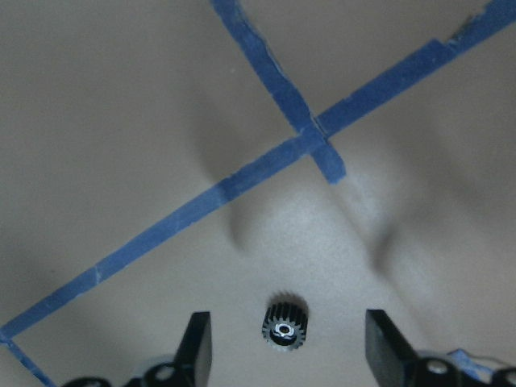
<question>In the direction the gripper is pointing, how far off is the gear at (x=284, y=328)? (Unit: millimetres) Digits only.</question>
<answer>23</answer>
